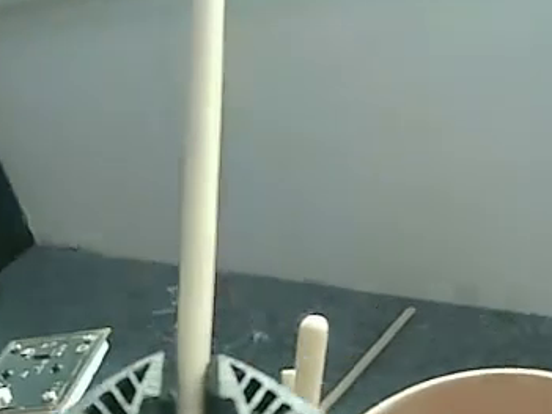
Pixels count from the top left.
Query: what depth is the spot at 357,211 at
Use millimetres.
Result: 547 mm.
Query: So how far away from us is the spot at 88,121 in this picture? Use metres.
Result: 0.67 m.
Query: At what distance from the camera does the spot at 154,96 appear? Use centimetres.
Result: 60 cm.
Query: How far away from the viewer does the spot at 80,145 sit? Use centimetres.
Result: 69 cm.
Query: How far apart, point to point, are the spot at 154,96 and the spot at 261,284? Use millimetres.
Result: 187 mm.
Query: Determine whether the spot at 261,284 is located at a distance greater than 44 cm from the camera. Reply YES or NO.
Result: YES.
